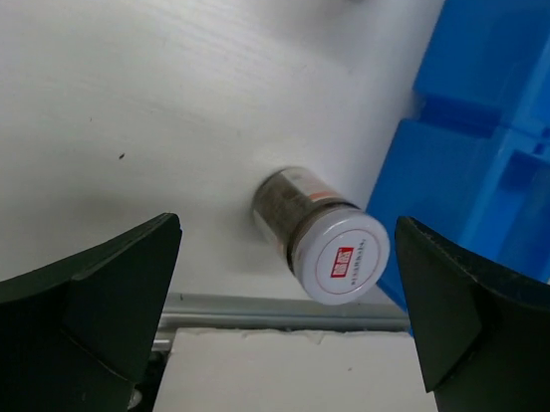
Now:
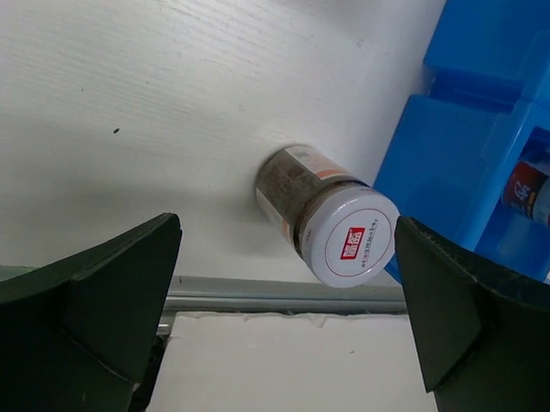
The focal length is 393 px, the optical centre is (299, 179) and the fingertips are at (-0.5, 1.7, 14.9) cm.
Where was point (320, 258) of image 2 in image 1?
[311, 276]
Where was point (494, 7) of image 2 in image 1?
[476, 40]
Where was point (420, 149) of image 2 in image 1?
[411, 171]
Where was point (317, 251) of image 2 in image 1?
[308, 269]
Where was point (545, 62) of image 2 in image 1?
[521, 91]
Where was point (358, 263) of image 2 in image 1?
[348, 281]
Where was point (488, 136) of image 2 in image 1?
[472, 159]
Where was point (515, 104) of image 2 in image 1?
[495, 130]
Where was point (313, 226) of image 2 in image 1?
[304, 246]
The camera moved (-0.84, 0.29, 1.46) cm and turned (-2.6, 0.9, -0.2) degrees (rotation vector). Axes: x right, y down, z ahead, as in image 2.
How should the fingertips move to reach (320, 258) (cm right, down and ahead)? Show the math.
In image 1: (311, 276)
Lens distortion: small
Corrected for the turn = (311, 276) rotated by (2.6, -0.9, 0.2) degrees = (304, 257)
Disparity in x = 304 - 320 = -16 px
Pixels from centre = 304 - 299 = 5 px
Depth = (focal length * move right - pixels from centre * move ahead) / disparity = (393 * (-0.84) - 5 * 1.46) / (-16) = (-330.12 - 7.3) / (-16) = -337.42 / (-16) = 21.1 cm
Right of the camera = (x - centre x) * depth / focal length = (320 - 299) * 21.1 / 393 = 1.1 cm
Down from the camera = (y - centre y) * depth / focal length = (258 - 179) * 21.1 / 393 = 4.2 cm
From the fingertips = (right, down, depth) - fingertips = (1.1, 4.2, 21.1) - (-0.5, 1.7, 14.9) = (1.6, 2.5, 6.2) cm
Is that point where the fingertips would close? no
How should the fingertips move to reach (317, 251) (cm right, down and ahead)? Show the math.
In image 1: (308, 269)
Lens distortion: small
Corrected for the turn = (308, 269) rotated by (2.6, -0.9, 0.2) degrees = (301, 250)
Disparity in x = 301 - 317 = -16 px
Pixels from centre = 301 - 299 = 2 px
Depth = (focal length * move right - pixels from centre * move ahead) / disparity = (393 * (-0.84) - 2 * 1.46) / (-16) = (-330.12 - 2.92) / (-16) = -333.04 / (-16) = 20.8 cm
Right of the camera = (x - centre x) * depth / focal length = (317 - 299) * 20.8 / 393 = 1.0 cm
Down from the camera = (y - centre y) * depth / focal length = (251 - 179) * 20.8 / 393 = 3.8 cm
From the fingertips = (right, down, depth) - fingertips = (1.0, 3.8, 20.8) - (-0.5, 1.7, 14.9) = (1.5, 2.1, 5.9) cm
Is that point where the fingertips would close? no
